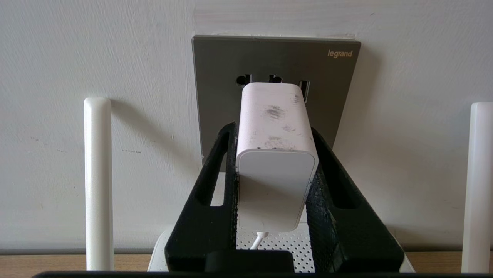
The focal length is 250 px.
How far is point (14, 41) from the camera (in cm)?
13.3
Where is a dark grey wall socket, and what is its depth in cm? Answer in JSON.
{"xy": [312, 63], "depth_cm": 13.4}
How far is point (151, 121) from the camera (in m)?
0.16
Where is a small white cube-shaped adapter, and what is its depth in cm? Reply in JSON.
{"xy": [276, 151], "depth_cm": 9.2}
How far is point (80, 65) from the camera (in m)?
0.14
